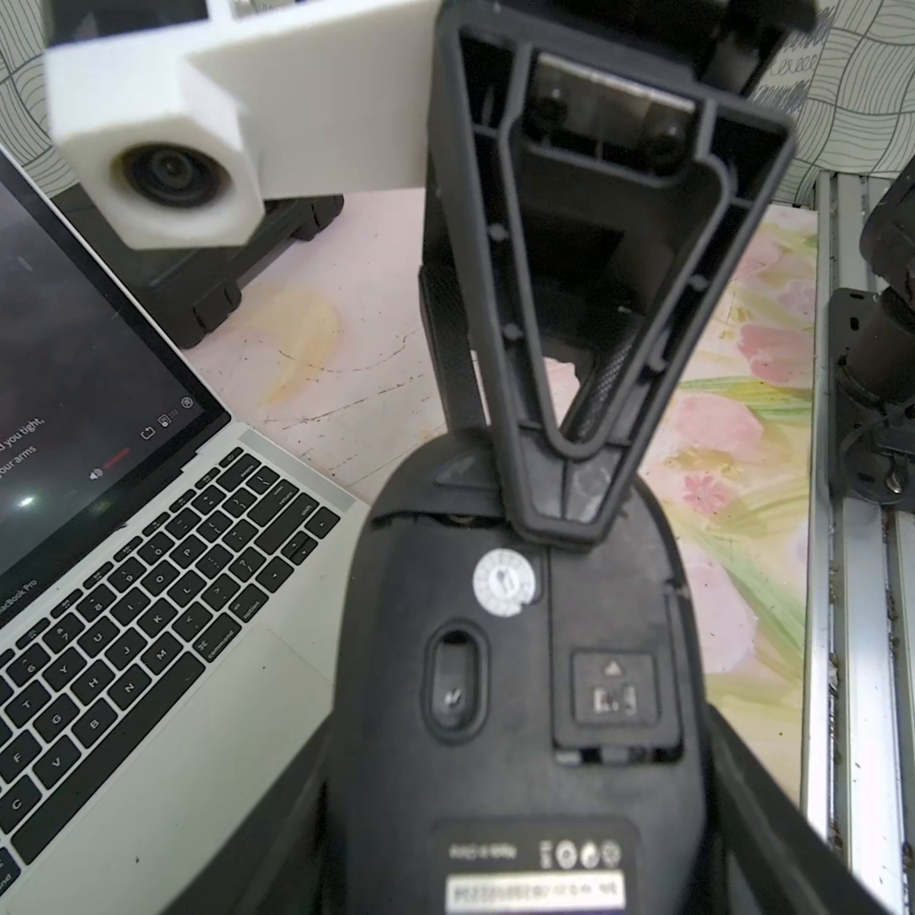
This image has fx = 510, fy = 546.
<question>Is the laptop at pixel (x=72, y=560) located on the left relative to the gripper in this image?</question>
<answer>yep</answer>
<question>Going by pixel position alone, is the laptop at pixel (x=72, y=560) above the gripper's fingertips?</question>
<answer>Yep.</answer>
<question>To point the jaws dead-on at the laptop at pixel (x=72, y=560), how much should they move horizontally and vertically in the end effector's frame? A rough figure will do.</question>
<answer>The alignment correction needed for the laptop at pixel (x=72, y=560) in gripper coordinates is 27 cm to the left and 11 cm down.</answer>
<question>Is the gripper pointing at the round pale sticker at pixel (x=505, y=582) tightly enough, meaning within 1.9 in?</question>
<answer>yep</answer>
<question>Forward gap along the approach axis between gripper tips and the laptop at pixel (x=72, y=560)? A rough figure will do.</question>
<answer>Moving straight along its axis, the tool tip reaches the level of the laptop at pixel (x=72, y=560) after 18 cm.</answer>
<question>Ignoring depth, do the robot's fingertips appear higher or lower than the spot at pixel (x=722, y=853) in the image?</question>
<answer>In the image, the robot's fingertips appear higher than the spot at pixel (x=722, y=853).</answer>
